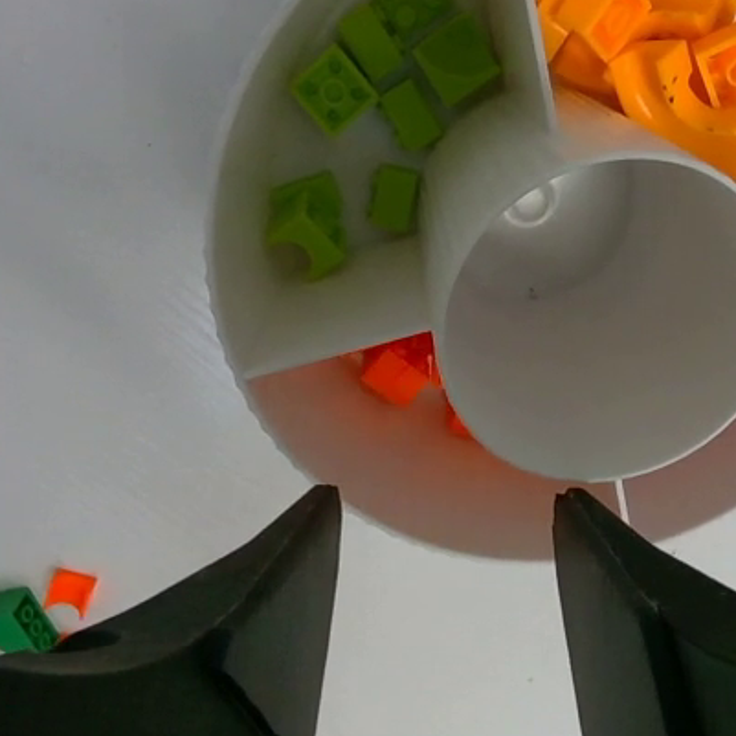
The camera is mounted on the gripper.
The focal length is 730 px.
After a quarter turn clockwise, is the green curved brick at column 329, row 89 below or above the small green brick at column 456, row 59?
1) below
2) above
2
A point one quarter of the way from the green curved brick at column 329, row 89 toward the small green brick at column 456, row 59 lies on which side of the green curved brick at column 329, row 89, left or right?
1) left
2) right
2
